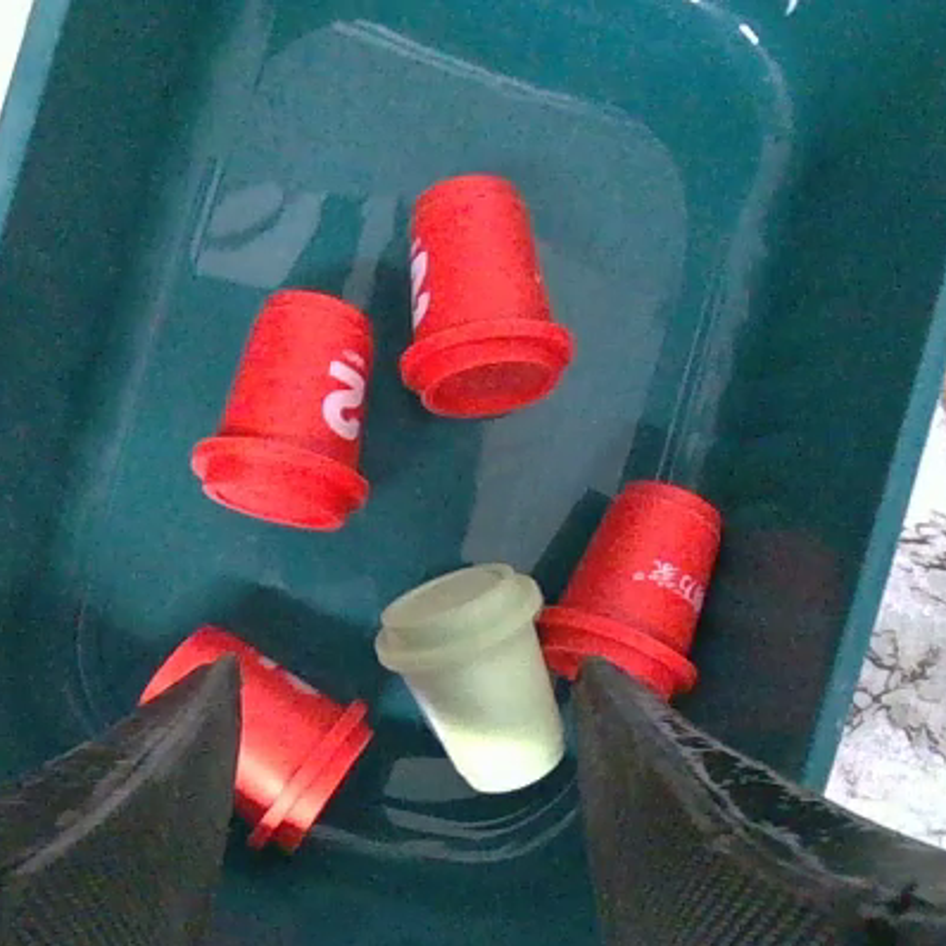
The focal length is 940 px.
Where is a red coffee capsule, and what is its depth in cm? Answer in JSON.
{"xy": [488, 355], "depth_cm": 18.6}
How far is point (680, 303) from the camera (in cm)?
22.3
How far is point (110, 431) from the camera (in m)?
0.21
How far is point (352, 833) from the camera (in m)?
0.22
